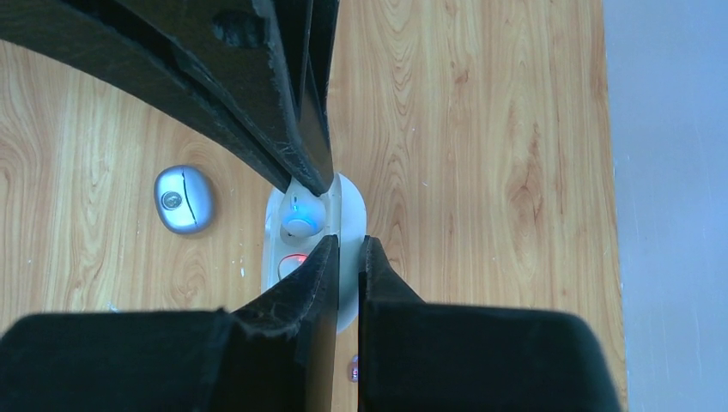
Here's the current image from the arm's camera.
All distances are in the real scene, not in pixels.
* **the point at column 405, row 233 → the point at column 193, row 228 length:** 0.218 meters
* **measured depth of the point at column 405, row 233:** 0.414 meters
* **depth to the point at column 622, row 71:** 0.510 meters
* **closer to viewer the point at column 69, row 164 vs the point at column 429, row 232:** the point at column 69, row 164
